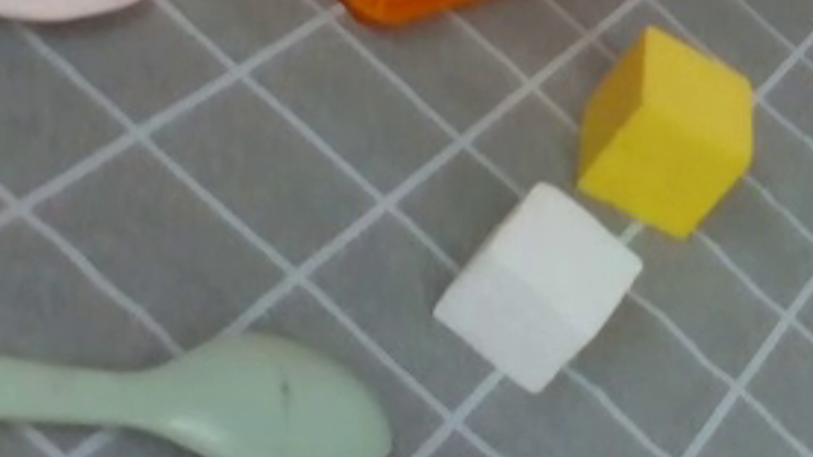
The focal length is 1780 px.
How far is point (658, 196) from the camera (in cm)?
48.3
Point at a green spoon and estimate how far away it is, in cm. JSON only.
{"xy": [254, 402], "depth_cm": 35.9}
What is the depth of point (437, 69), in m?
0.48
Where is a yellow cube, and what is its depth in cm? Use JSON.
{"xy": [667, 142], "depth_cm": 46.7}
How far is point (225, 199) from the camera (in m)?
0.41
